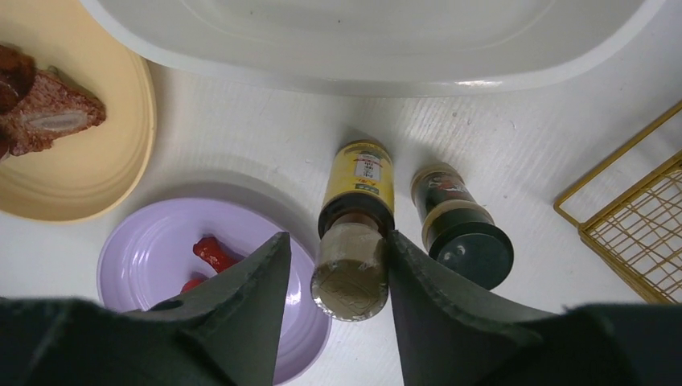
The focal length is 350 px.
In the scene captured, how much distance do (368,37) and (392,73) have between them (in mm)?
66

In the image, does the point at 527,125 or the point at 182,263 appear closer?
the point at 527,125

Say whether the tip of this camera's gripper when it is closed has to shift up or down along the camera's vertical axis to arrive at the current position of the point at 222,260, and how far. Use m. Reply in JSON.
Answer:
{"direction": "down", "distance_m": 0.034}

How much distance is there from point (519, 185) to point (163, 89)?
0.27m

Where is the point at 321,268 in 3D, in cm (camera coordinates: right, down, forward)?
(-0.7, 2.6, 12.3)

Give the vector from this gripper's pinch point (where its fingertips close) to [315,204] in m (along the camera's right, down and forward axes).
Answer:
(-0.019, -0.011, 0.129)

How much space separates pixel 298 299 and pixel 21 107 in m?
0.25

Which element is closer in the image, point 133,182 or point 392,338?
point 133,182

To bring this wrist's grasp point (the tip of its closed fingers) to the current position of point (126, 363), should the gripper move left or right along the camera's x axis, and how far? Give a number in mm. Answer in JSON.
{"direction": "left", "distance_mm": 24}

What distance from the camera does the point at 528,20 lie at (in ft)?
0.70

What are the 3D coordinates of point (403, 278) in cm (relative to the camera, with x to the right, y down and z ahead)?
(2.0, 2.6, 11.1)

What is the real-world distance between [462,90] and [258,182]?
170 millimetres

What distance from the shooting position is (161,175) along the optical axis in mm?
278

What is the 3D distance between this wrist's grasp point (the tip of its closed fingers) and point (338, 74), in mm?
81

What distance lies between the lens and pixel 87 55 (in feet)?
0.80

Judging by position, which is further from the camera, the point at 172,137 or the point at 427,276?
the point at 172,137

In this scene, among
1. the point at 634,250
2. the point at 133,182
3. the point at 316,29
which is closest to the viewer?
the point at 316,29

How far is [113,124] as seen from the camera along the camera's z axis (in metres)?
0.26

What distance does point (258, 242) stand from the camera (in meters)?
0.29

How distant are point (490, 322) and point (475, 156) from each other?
22.4 centimetres

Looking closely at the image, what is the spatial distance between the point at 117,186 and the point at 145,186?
21 mm

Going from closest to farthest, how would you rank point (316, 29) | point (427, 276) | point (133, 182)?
1. point (427, 276)
2. point (316, 29)
3. point (133, 182)

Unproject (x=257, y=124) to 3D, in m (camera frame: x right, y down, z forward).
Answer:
(-0.062, -0.053, 0.258)

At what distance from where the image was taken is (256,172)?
0.27 meters

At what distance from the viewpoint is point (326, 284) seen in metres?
0.12

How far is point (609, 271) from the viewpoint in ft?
0.93

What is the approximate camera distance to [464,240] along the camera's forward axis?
0.17 m
